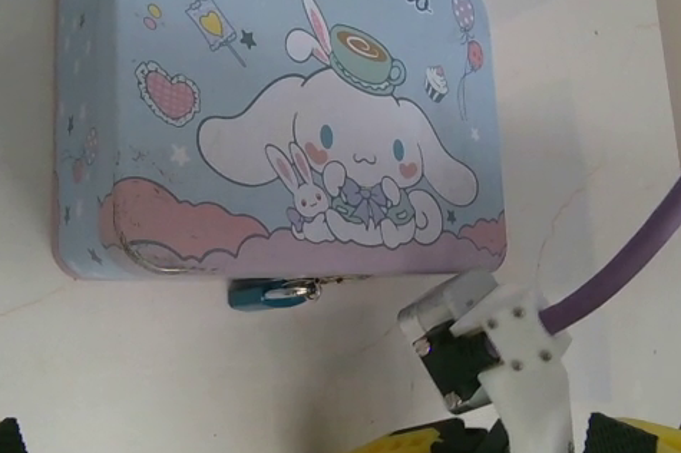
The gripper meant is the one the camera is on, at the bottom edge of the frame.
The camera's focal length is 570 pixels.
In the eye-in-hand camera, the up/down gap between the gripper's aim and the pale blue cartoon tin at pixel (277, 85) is 0.038 metres up.
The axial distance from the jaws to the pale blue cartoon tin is 0.114 metres.
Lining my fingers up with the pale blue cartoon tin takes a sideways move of 0.007 metres to the left.
